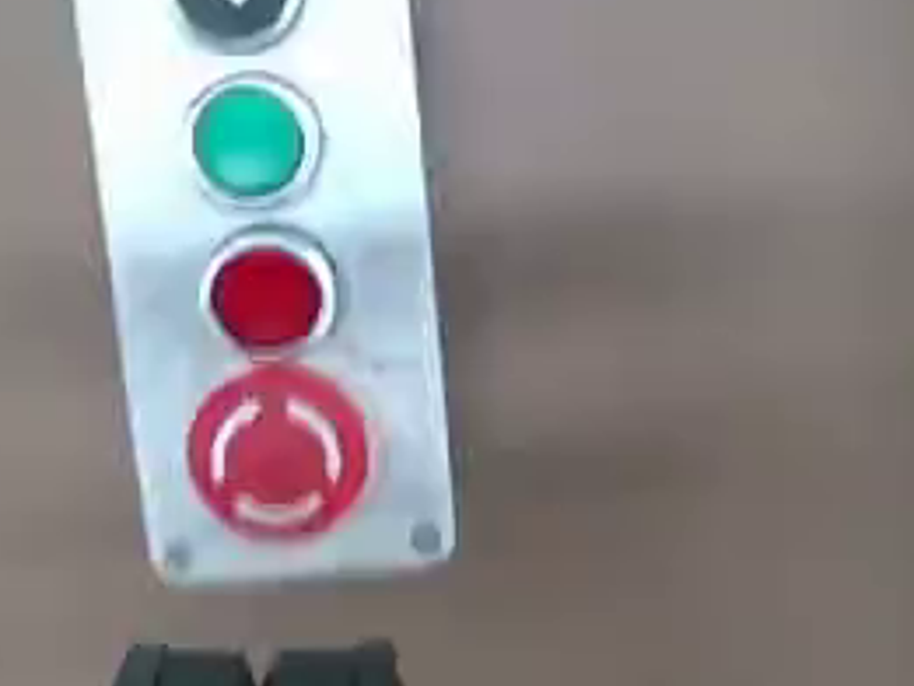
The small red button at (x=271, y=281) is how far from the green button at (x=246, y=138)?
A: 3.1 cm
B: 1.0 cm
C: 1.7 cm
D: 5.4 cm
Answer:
A: 3.1 cm
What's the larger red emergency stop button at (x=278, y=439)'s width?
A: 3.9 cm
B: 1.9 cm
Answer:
A: 3.9 cm
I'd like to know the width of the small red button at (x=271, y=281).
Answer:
2.5 cm
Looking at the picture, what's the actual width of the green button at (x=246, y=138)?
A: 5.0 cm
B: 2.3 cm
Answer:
B: 2.3 cm
